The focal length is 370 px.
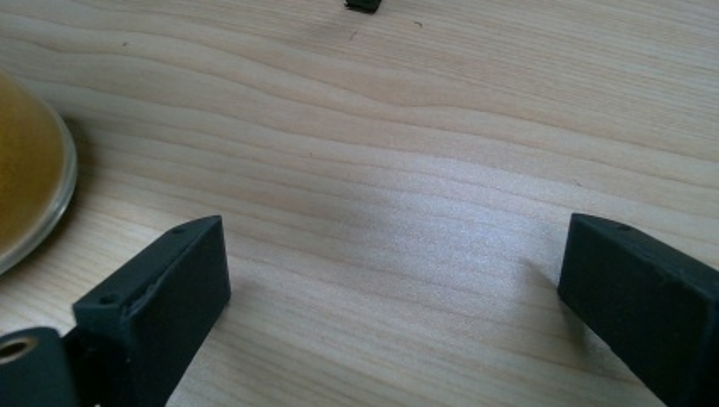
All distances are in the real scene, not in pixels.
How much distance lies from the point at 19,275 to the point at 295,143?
0.118 meters

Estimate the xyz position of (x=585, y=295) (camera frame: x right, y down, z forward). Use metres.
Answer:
(0.056, 0.023, 0.090)

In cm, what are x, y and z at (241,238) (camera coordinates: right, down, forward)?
(-4.6, 1.4, 14.5)

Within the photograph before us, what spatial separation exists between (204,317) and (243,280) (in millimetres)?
54

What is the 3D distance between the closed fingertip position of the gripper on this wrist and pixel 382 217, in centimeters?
3.2

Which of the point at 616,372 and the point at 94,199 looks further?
the point at 94,199

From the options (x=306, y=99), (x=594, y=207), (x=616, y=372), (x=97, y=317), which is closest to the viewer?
(x=97, y=317)

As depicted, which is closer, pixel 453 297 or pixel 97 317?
pixel 97 317

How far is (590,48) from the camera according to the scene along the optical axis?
172 mm

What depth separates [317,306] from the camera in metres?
0.133

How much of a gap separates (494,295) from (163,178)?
14.1 centimetres

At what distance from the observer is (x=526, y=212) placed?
14.1 centimetres

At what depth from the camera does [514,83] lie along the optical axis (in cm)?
16.6

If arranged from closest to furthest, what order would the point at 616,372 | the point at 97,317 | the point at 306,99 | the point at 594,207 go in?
1. the point at 97,317
2. the point at 616,372
3. the point at 594,207
4. the point at 306,99

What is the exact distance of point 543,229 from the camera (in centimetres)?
13.8

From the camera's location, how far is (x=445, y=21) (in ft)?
0.604

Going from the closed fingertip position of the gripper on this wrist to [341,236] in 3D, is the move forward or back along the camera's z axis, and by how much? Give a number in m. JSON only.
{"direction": "forward", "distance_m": 0.030}

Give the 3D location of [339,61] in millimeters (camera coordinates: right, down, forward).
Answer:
(-9, -68, 177)

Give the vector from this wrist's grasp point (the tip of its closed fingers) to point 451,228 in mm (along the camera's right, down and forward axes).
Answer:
(27, 3, 29)

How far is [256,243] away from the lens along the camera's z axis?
143 mm

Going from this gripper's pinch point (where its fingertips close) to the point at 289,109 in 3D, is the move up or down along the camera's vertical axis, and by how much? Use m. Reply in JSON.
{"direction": "up", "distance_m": 0.049}

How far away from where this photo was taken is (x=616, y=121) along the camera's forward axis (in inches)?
6.08

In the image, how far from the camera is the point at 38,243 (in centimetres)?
13.9

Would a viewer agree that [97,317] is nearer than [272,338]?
Yes

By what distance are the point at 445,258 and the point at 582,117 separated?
0.286 ft

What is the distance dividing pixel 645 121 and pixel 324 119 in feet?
0.446
